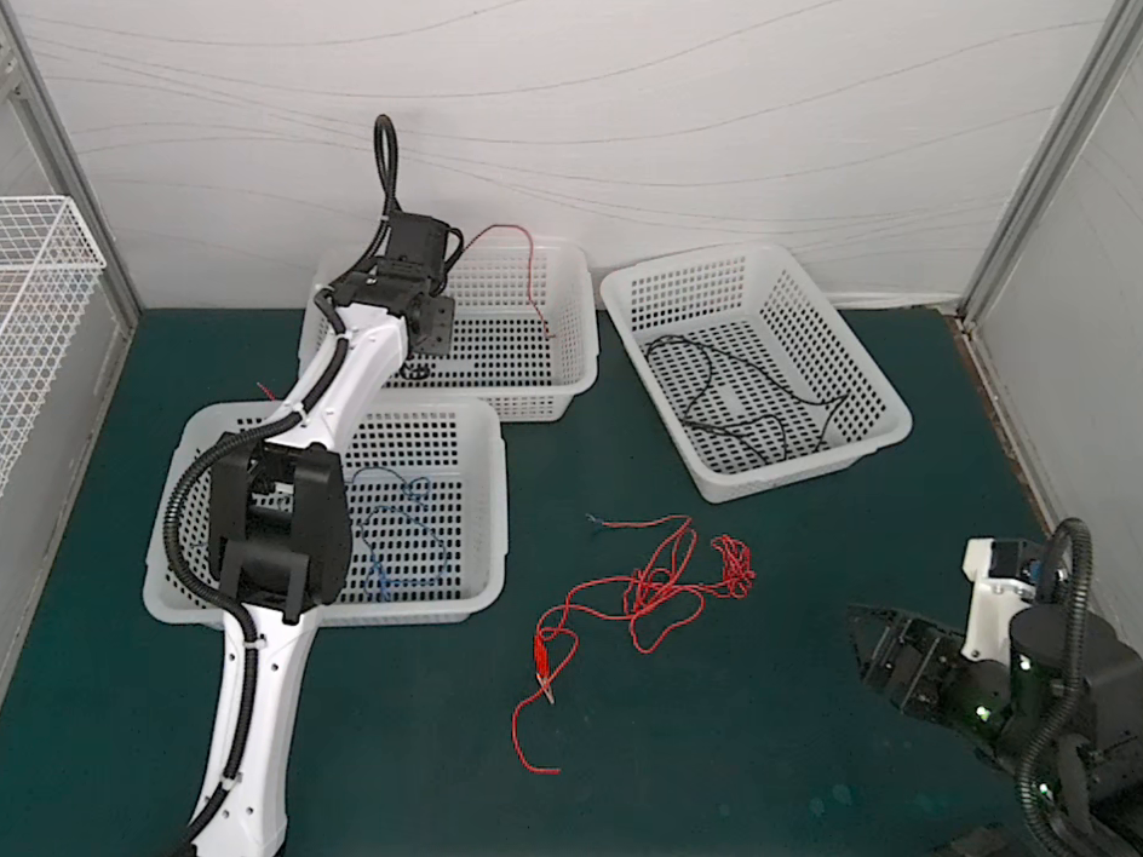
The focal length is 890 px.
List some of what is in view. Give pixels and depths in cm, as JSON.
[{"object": "black cable", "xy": [736, 395], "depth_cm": 114.3}, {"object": "white basket", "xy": [688, 325], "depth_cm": 122.0}]
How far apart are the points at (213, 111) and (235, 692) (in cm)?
68.7
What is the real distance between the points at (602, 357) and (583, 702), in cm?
39.4
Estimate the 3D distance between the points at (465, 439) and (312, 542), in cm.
40.6
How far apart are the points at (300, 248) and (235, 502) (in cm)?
60.9
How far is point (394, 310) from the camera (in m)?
0.775
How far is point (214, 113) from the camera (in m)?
1.035
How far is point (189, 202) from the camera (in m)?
1.134
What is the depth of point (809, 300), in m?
1.136
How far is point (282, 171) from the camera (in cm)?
108.2
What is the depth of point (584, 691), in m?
0.896
